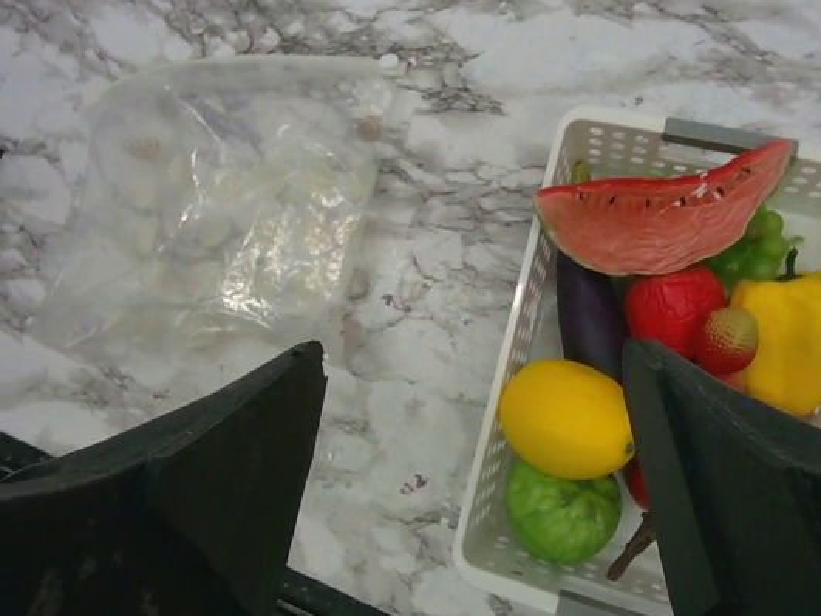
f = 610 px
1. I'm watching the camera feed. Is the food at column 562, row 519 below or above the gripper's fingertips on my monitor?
Below.
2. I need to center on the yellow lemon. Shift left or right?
Right.
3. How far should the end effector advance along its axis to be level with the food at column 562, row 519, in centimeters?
3.6 cm.
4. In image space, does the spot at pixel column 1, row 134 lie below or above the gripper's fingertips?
Above.
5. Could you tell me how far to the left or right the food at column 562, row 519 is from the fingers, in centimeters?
Right 4.2 cm.
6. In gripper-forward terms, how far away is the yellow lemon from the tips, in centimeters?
7.5 cm.
